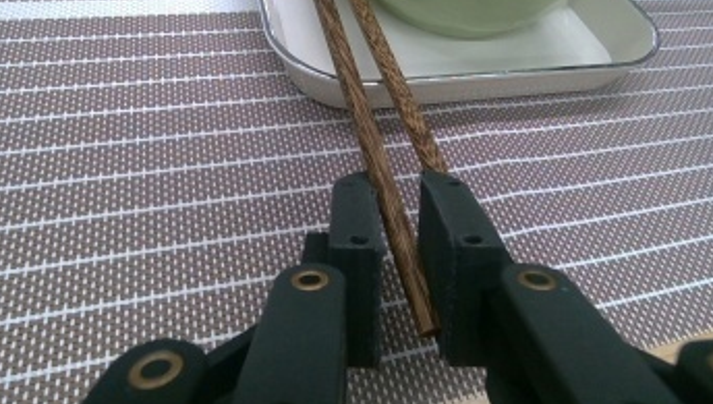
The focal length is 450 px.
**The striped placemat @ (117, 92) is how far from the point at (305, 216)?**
Approx. 8 centimetres.

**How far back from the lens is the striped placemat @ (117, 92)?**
Approx. 14 centimetres.

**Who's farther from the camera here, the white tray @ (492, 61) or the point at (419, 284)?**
The white tray @ (492, 61).

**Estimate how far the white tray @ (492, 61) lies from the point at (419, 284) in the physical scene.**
Approx. 12 centimetres.

